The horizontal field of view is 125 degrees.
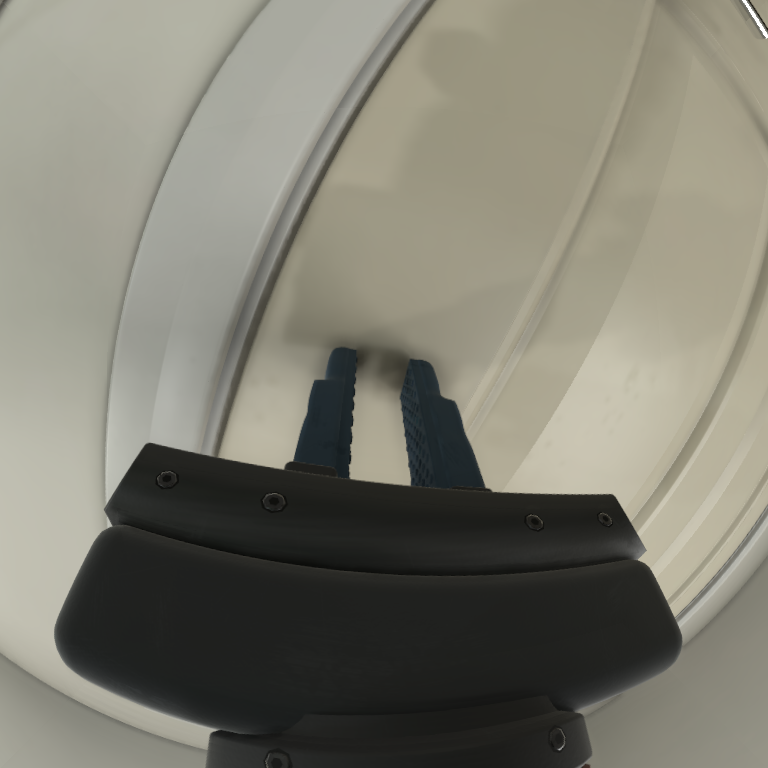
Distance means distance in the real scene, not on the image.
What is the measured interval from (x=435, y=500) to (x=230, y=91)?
153 mm

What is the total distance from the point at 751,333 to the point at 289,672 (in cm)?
37.5

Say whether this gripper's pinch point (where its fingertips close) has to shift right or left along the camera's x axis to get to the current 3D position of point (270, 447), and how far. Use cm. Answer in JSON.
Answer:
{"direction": "left", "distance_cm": 5.4}

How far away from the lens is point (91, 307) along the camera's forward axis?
0.415 ft

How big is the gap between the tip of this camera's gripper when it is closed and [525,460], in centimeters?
10.6

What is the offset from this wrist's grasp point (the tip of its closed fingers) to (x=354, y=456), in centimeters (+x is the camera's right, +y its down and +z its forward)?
(-1.3, 4.1, 2.0)

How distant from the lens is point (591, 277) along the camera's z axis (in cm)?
16.0

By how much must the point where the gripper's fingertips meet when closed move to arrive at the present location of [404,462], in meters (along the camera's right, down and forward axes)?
(0.013, 0.045, 0.024)

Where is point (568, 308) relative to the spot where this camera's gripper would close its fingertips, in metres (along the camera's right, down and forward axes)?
(0.100, -0.035, 0.014)

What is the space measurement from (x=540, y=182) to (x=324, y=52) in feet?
0.358

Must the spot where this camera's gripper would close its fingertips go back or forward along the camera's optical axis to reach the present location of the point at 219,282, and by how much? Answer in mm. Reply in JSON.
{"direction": "back", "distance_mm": 30}

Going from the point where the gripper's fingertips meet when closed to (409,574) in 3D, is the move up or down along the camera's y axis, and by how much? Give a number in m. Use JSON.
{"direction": "down", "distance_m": 0.036}

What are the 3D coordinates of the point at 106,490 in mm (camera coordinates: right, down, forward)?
(-154, 59, 148)

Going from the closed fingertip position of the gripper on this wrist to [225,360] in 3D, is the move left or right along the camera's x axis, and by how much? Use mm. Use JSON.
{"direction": "left", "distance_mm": 68}

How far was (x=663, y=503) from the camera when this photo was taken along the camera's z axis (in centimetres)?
23.4

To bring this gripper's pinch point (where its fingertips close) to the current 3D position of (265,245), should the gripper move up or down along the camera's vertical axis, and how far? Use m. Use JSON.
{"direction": "up", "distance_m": 0.051}

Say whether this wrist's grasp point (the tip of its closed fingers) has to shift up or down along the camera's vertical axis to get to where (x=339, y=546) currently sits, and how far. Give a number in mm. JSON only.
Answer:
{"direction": "down", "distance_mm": 30}

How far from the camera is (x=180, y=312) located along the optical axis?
0.122m

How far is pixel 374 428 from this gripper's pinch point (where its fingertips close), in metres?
0.030

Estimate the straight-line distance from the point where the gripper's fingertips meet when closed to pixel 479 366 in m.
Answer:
0.048
